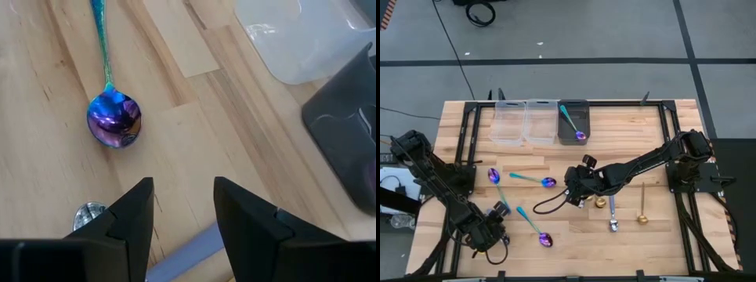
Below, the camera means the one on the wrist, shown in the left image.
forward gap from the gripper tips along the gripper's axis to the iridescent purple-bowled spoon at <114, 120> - 8.5 cm.
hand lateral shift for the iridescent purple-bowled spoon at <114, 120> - 4.7 cm left.
